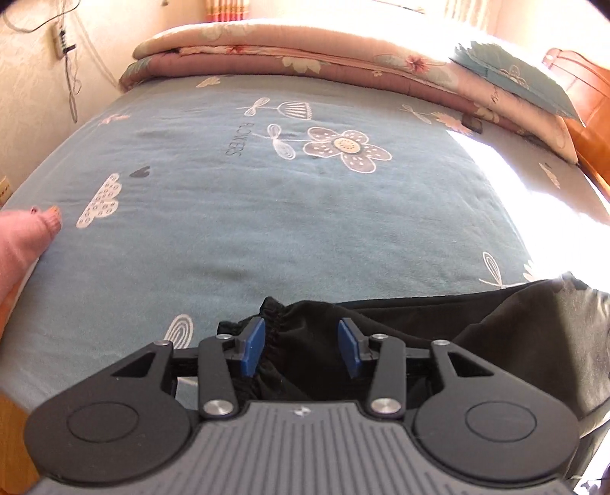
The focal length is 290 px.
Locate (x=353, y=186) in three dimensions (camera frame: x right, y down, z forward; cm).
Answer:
(8.2, -10.9, 43.5)

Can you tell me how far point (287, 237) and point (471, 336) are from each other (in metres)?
0.255

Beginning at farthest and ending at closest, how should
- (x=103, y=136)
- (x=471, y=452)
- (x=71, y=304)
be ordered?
(x=103, y=136)
(x=71, y=304)
(x=471, y=452)

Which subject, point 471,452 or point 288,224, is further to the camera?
point 288,224

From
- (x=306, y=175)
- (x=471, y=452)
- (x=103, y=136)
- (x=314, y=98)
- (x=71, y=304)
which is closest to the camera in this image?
(x=471, y=452)

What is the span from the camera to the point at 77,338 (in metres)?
0.237

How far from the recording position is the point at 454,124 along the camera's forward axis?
0.712 m

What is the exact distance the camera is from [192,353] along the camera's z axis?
9.4cm

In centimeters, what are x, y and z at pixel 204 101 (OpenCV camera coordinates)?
(-25.1, -40.0, 62.4)

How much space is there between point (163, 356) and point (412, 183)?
48.1cm

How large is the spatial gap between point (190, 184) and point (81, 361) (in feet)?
0.978

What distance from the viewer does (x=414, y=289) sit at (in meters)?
0.320

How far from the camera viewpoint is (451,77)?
72.8 centimetres

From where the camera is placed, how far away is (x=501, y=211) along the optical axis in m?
0.456

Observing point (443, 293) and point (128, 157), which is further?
point (128, 157)

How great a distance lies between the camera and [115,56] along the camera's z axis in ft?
3.497

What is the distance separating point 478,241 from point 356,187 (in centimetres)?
21.7

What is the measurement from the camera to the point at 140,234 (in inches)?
13.15

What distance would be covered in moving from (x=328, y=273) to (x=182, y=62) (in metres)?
0.926

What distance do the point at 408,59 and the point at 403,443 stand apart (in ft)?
3.332

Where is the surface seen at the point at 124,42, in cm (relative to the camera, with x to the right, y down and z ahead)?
(-107.2, -129.1, 108.7)

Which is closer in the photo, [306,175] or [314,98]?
[306,175]

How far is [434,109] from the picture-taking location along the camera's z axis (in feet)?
2.505
